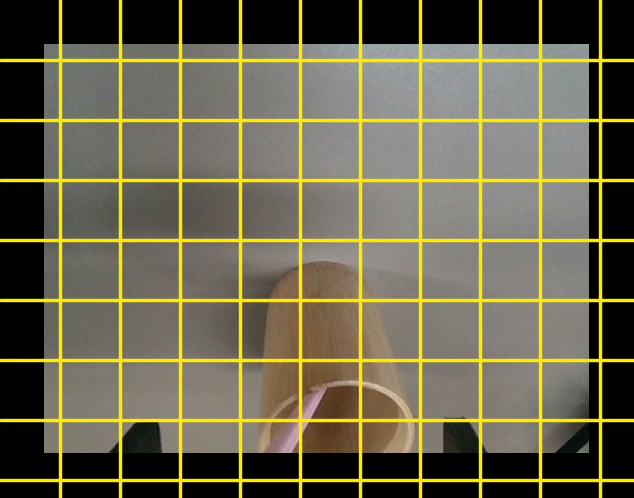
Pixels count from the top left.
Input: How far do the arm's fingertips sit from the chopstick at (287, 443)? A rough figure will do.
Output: 1 cm
